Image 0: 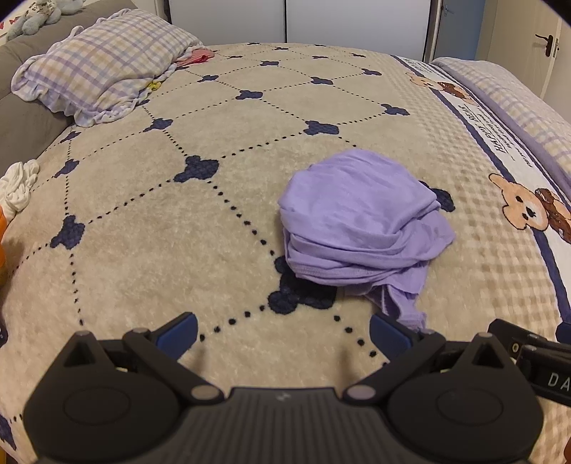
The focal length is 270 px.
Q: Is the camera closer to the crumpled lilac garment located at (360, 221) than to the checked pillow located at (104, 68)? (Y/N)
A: Y
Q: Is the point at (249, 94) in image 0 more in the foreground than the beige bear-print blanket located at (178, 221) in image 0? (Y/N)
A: N
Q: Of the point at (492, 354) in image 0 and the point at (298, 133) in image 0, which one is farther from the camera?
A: the point at (298, 133) in image 0
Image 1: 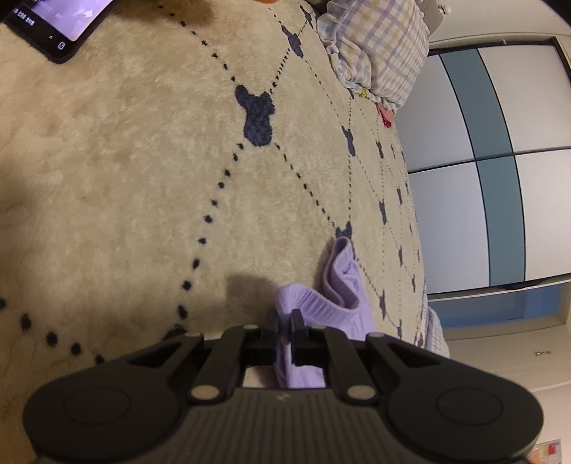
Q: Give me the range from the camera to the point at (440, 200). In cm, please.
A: 151.5 cm
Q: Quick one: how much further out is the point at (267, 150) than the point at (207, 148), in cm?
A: 6.1 cm
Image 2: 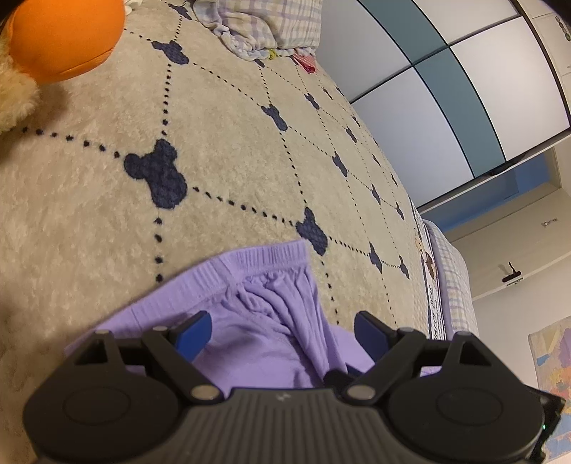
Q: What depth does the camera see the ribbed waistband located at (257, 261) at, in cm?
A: 22.1 cm
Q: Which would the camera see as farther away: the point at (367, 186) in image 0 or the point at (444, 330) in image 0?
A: the point at (367, 186) in image 0
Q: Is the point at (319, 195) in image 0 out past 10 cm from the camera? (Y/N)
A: Y
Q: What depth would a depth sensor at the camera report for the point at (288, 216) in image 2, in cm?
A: 31.5 cm
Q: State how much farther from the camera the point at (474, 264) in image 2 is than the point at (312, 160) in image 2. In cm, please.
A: 156.0 cm
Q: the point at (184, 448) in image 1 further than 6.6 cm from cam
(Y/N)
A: N
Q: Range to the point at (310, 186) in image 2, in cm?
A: 39.5 cm
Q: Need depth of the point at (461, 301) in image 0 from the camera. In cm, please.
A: 21.7 cm
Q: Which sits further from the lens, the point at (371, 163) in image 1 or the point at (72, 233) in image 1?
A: the point at (371, 163) in image 1
